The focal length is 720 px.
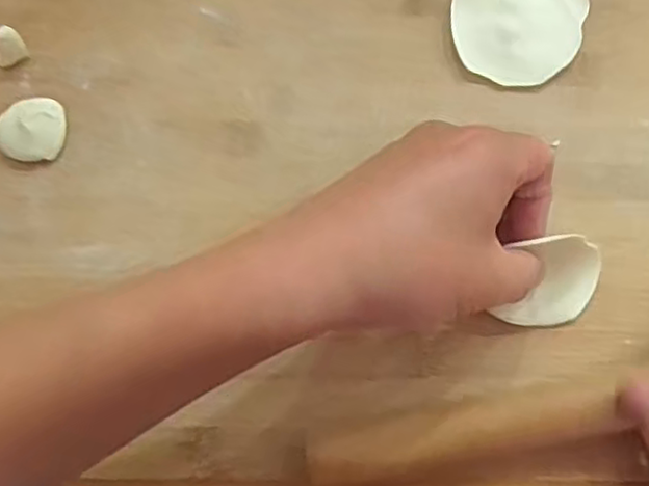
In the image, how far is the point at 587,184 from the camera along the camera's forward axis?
0.351 m

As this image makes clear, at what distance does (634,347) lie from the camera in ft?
1.061

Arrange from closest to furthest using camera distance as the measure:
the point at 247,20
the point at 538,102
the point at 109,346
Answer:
1. the point at 109,346
2. the point at 538,102
3. the point at 247,20

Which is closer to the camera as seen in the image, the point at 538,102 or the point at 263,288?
the point at 263,288

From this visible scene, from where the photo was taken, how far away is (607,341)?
0.327 m

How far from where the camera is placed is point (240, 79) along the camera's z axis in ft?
1.303

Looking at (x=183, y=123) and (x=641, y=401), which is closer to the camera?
(x=641, y=401)

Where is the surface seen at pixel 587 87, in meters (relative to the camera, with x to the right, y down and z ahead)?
(0.141, -0.083, 0.367)

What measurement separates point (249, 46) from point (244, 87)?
0.085 ft

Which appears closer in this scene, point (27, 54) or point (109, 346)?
point (109, 346)

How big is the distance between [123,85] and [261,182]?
9.3 centimetres

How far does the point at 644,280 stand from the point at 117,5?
32.0 cm

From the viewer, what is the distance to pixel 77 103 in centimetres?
40.1

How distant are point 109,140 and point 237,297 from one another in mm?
186

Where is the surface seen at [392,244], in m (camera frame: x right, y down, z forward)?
(0.025, 0.000, 0.254)

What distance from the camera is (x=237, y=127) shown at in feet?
1.285

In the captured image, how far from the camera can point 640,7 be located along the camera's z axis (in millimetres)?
375

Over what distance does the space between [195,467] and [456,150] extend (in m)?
0.183

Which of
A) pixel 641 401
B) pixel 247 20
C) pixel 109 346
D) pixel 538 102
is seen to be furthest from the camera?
pixel 247 20

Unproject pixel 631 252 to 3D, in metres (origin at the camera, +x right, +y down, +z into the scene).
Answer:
(0.151, 0.005, 0.337)

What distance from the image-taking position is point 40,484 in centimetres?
25.6

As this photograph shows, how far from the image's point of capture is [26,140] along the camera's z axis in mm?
389

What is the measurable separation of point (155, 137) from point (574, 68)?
0.738 ft
